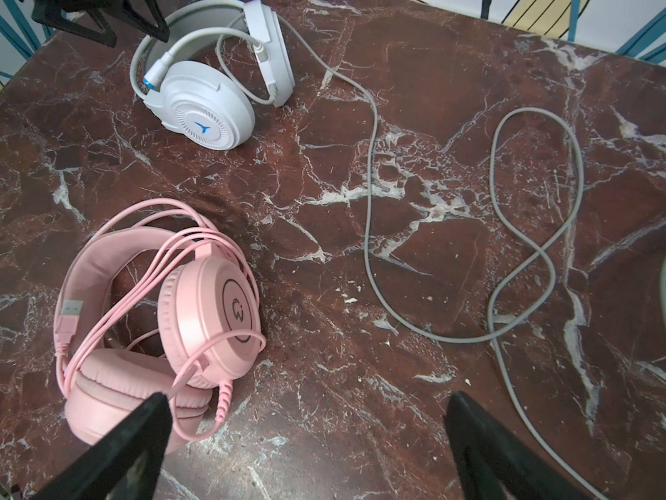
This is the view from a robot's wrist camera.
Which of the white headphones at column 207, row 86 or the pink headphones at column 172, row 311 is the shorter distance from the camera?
The pink headphones.
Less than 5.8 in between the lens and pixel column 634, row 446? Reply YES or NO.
NO.
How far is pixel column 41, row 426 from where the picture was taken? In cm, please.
26.1 cm.
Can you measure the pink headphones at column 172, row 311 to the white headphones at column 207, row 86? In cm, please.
20.5 cm.
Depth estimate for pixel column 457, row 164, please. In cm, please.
33.3 cm.
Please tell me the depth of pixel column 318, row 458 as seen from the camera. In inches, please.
10.0 in.
